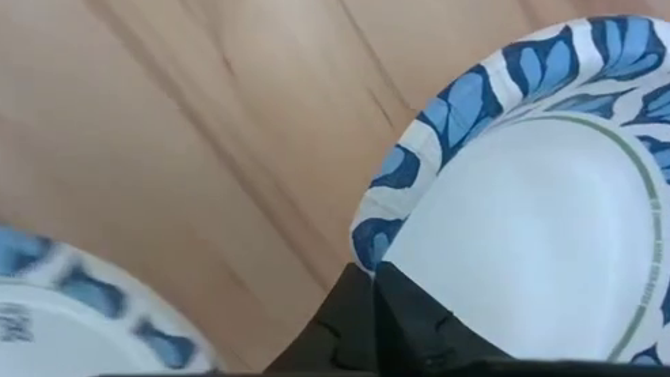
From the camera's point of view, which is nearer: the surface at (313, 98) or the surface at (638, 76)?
the surface at (638, 76)
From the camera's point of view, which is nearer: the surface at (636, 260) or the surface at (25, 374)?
the surface at (25, 374)
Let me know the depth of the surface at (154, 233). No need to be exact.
roughly 17 cm
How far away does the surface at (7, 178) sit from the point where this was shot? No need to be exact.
roughly 16 cm
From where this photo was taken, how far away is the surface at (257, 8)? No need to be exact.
roughly 17 cm
